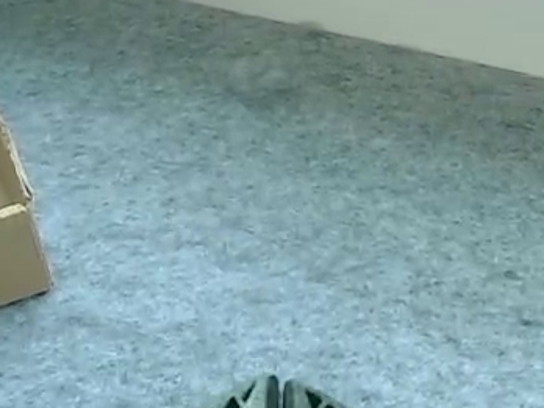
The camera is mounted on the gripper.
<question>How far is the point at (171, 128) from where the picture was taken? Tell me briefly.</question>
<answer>Approximately 38.0cm.</answer>
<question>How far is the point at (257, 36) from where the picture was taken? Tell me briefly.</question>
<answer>Approximately 47.0cm.</answer>
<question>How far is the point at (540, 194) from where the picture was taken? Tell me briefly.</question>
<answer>Approximately 32.3cm.</answer>
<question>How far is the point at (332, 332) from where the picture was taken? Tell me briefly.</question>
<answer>Approximately 25.8cm.</answer>
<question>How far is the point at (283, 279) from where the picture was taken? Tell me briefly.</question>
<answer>Approximately 28.3cm.</answer>
